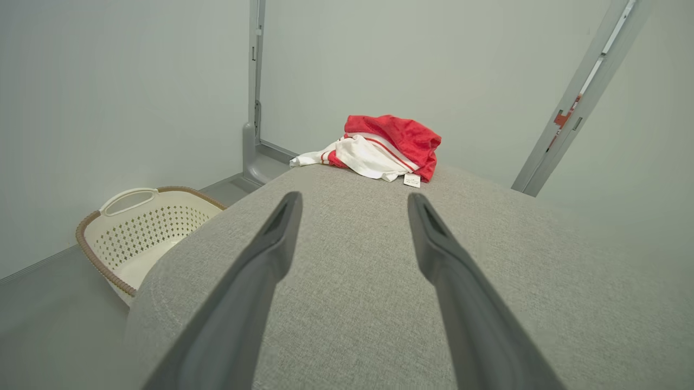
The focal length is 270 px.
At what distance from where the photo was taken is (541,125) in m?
0.694

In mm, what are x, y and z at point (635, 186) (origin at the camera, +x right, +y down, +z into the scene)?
(748, 1, 651)

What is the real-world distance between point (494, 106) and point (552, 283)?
22.93 inches

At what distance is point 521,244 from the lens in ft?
1.081

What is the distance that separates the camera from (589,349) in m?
0.223

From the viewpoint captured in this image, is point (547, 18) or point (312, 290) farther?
point (547, 18)

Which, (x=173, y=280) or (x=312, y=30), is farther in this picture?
(x=312, y=30)

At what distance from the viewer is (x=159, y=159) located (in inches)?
23.66

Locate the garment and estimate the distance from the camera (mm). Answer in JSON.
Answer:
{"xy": [387, 146], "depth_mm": 433}

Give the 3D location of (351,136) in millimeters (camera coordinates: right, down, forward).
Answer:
(10, -90, 482)

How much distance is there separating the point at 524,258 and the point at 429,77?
611 mm

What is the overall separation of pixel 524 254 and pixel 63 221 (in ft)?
2.491

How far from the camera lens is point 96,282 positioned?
523 mm

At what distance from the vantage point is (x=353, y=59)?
0.838 meters

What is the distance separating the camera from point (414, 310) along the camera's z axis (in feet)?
0.766

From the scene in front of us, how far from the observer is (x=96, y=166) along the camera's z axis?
48.9 centimetres

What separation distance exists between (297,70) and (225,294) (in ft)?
3.226

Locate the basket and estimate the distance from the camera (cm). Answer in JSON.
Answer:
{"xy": [141, 228], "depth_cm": 60.3}

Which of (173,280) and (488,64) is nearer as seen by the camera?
(173,280)
